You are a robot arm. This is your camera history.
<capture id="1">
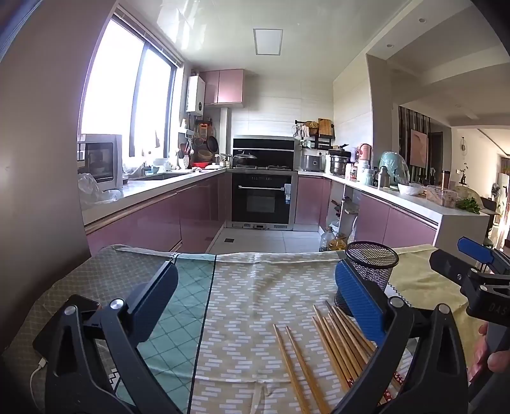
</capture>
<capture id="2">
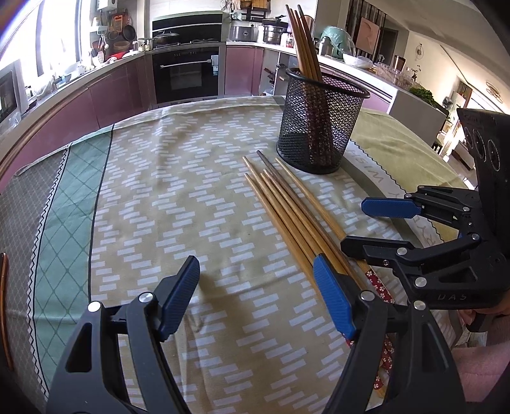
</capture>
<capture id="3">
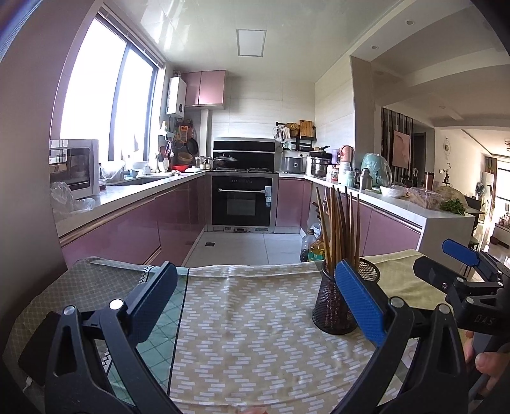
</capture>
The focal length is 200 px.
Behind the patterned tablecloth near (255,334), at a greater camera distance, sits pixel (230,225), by 2265 millimetres.
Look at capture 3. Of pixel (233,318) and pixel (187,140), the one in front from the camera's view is pixel (233,318).
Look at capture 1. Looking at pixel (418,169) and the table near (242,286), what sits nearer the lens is the table near (242,286).
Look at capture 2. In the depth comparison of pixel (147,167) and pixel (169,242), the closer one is pixel (169,242).
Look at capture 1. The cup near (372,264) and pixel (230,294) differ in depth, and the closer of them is the cup near (372,264).
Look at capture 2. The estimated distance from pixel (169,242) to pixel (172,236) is 6 millimetres.
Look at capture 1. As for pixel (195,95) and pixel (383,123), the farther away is pixel (195,95).
